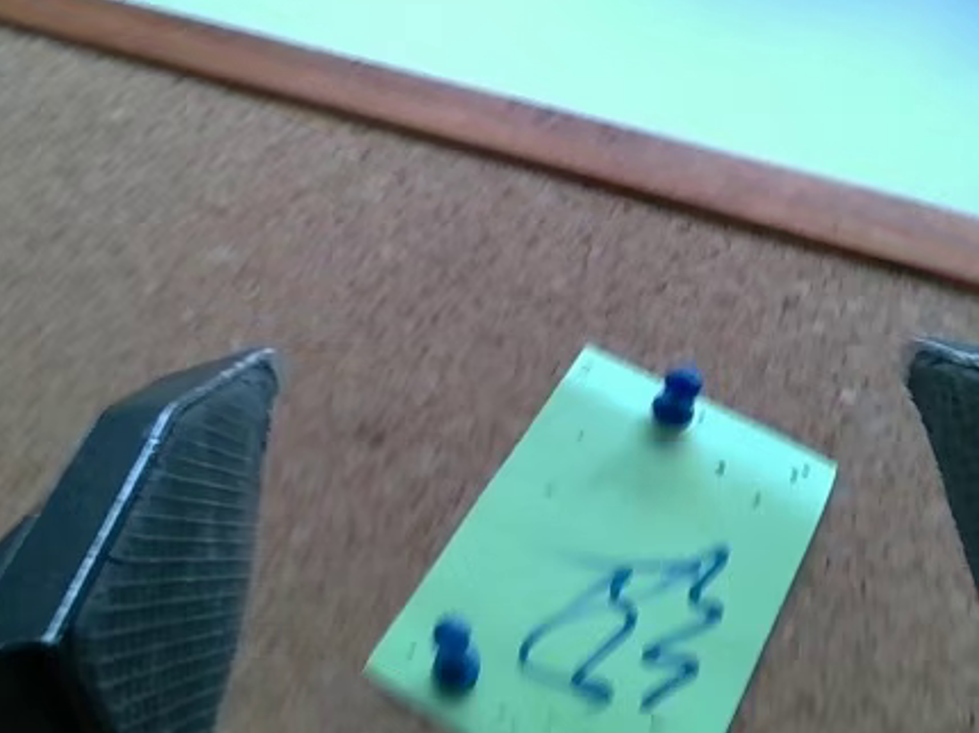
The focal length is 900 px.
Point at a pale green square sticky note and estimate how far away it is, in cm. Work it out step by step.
Position in the image: (618, 570)
Endpoints: (485, 492), (750, 675)
Size in the image = √((750 − 485)² + (675 − 492)²) = 322 px
Actual size ≈ 5.3 cm
Distance = focal length × actual size ÷ size in the image = 900 × 5.3 ÷ 322 = 14.8 cm
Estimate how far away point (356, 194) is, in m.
0.206
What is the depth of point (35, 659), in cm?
5.7
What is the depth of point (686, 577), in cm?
15.2
